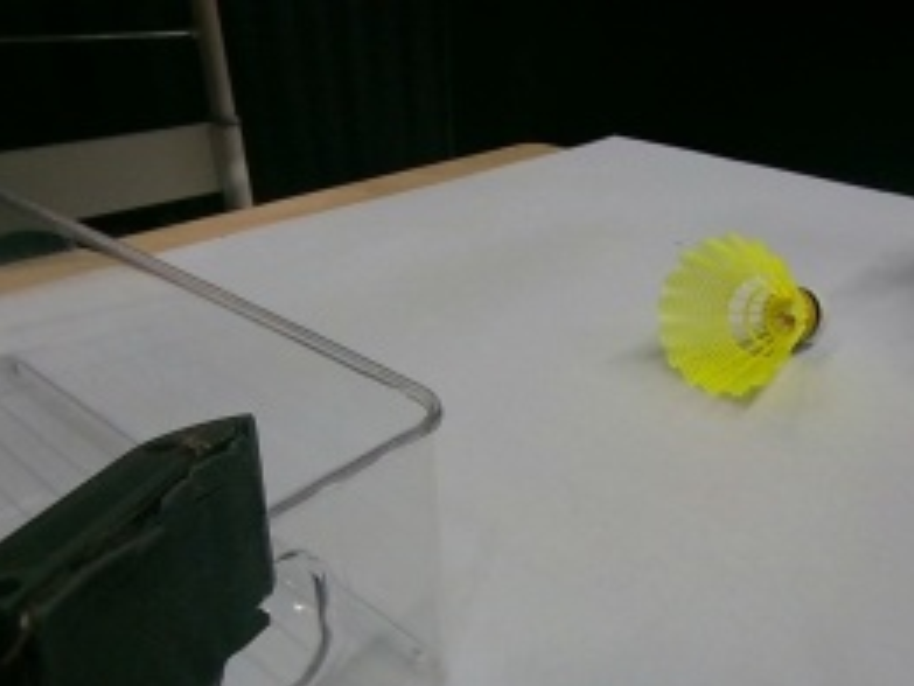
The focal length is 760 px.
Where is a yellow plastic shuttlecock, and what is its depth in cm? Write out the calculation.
Pixel: (737, 316)
Edges: (673, 365), (784, 263)
Apparent size = sqrt((784 - 673)**2 + (365 - 263)**2) = 151 px
Actual size ~ 6.3 cm
Depth = focal length * actual size / apparent size = 760 * 6.3 / 151 = 31.7 cm
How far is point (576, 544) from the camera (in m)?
0.230
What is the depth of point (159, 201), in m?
1.293
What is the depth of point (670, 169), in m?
0.585
